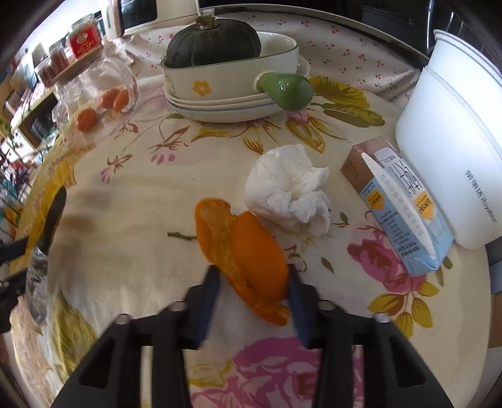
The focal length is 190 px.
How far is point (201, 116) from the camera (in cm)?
16.4
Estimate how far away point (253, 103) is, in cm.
14.5
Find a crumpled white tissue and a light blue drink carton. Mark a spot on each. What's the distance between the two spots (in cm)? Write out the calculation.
Crumpled white tissue: pixel (289, 191), depth ≈ 11.2 cm
Light blue drink carton: pixel (398, 213), depth ≈ 11.3 cm
Gap in the image plane ≈ 8.8 cm
Depth gap = 11.3 - 11.2 = 0.1 cm
Straight-line distance = √(gap in the image plane² + depth gap²) = √(8.8² + 0.1²) = 8.8 cm
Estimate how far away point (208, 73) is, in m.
0.119
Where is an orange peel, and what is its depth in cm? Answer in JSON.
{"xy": [248, 251], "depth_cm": 10.0}
